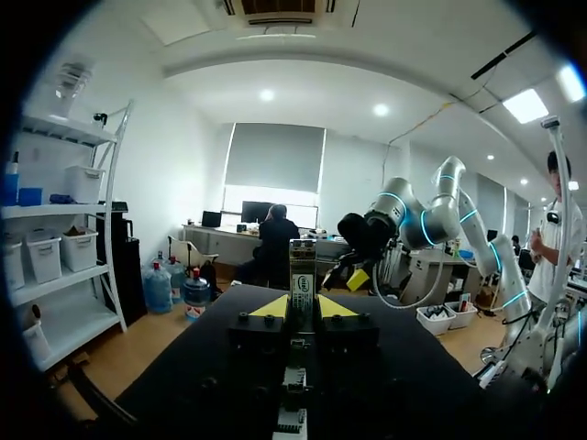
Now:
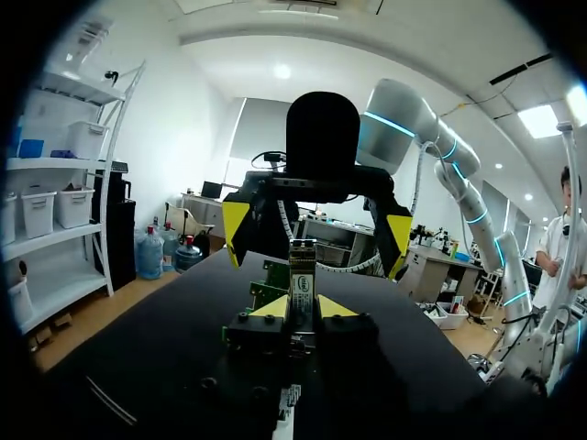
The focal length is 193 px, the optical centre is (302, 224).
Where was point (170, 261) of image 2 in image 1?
[178, 293]
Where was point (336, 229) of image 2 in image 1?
[338, 245]
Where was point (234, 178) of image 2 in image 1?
[232, 205]
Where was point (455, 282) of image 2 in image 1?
[460, 281]
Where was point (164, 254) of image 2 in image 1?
[172, 287]
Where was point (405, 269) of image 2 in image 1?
[409, 276]
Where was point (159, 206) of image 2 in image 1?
[162, 241]
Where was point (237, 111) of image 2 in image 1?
[227, 137]
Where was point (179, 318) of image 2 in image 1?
[204, 360]
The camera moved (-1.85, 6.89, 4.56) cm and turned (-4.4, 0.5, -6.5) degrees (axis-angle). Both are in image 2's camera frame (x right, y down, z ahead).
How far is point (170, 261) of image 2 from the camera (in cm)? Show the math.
In image 1: (178, 293)
Lens distortion: too large to triangulate
Depth by eye ≈ 159.0 cm
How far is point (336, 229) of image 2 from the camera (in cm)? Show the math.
In image 1: (338, 245)
Lens distortion: small
With the camera's turn undone = (338, 245) rotated by (4.4, -0.5, 6.5) degrees = (334, 234)
Parallax in y = 234 - 229 = 5 px, too small to triangulate
Depth by eye ≈ 295.5 cm
